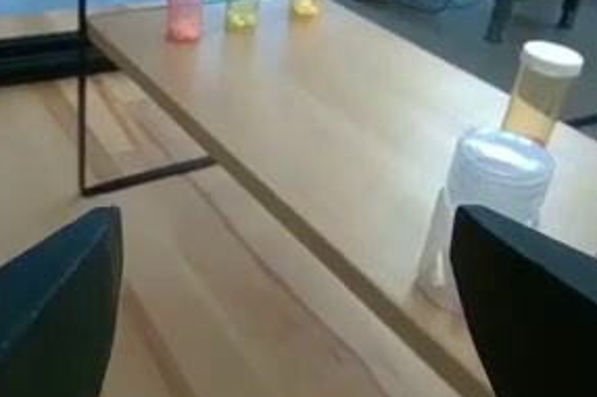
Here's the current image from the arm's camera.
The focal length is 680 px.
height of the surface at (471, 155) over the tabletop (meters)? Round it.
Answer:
about 0.20 metres
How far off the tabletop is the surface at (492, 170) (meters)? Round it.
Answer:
about 0.20 metres
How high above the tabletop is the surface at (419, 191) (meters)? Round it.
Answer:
about 0.14 metres
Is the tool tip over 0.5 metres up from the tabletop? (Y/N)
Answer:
N
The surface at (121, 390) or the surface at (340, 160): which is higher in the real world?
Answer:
the surface at (340, 160)
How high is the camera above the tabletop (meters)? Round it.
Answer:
about 0.31 metres
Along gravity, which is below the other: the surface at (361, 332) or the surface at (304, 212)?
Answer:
the surface at (361, 332)
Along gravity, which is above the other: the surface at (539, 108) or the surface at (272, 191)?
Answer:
the surface at (539, 108)
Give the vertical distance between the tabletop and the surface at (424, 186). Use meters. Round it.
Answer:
about 0.14 metres
